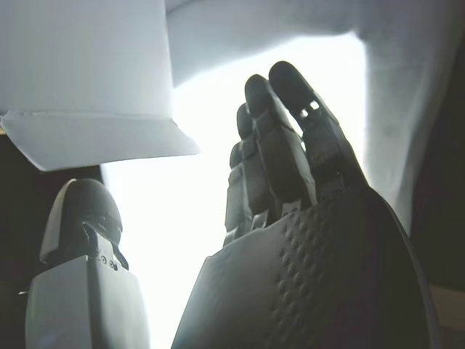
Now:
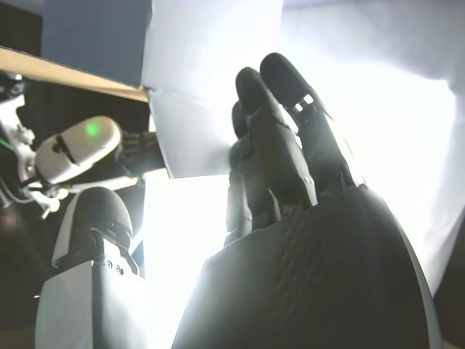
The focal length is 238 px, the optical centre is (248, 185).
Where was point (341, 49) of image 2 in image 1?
[249, 29]
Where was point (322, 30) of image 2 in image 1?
[227, 15]
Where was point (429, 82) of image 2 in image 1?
[338, 38]
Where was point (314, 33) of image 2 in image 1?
[221, 19]
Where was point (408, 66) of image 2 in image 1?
[314, 28]
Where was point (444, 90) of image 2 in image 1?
[353, 42]
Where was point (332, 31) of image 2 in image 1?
[237, 13]
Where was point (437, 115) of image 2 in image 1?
[354, 69]
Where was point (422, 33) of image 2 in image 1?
out of view
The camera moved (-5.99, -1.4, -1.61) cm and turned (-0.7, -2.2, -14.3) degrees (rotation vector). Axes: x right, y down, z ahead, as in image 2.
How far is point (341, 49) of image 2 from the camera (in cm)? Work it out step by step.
Match in image 1: (249, 29)
Lens distortion: small
With the camera's turn undone = (249, 29) rotated by (0.7, 2.2, 14.3) degrees = (297, 30)
Disparity in x = 297 - 341 = -44 px
Pixels from centre = 297 - 248 = 49 px
Depth = (focal length × move right - pixels from centre × move ahead) / disparity = (238 × (-5.99) - 49 × (-1.61)) / (-44) = (-1425.62 - (-78.89)) / (-44) = -1346.73 / (-44) = 30.6 cm
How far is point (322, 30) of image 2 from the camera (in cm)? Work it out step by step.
Match in image 1: (227, 15)
Lens distortion: small
With the camera's turn undone = (227, 15) rotated by (0.7, 2.2, 14.3) degrees = (279, 12)
Disparity in x = 279 - 322 = -43 px
Pixels from centre = 279 - 248 = 31 px
Depth = (focal length × move right - pixels from centre × move ahead) / disparity = (238 × (-5.99) - 31 × (-1.61)) / (-43) = (-1425.62 - (-49.91)) / (-43) = -1375.71 / (-43) = 32.0 cm
